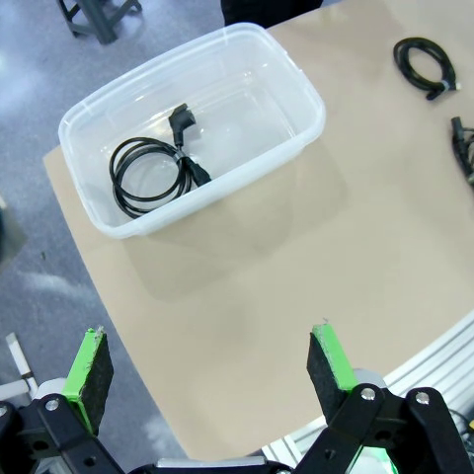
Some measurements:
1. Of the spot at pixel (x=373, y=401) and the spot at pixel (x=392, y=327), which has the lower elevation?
The spot at pixel (x=392, y=327)
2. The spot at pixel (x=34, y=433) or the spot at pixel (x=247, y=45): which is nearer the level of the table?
The spot at pixel (x=247, y=45)
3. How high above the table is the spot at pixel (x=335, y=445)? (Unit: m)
0.429 meters
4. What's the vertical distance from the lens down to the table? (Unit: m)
0.516 meters
